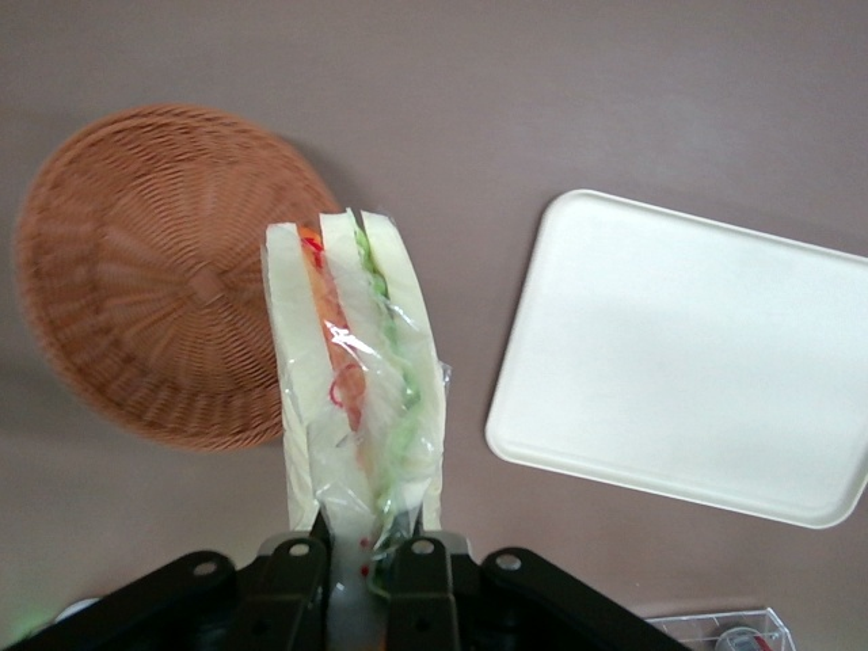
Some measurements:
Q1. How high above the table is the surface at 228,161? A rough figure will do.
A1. 2 cm

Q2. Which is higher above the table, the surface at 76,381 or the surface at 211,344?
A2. the surface at 76,381

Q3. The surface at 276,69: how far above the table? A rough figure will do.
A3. 0 cm

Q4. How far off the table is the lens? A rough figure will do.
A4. 48 cm

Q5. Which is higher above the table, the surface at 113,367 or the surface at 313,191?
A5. the surface at 313,191

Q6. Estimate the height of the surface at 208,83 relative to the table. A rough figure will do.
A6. 0 cm

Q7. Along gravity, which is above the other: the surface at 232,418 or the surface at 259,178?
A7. the surface at 232,418

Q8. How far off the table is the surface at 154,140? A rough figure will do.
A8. 4 cm

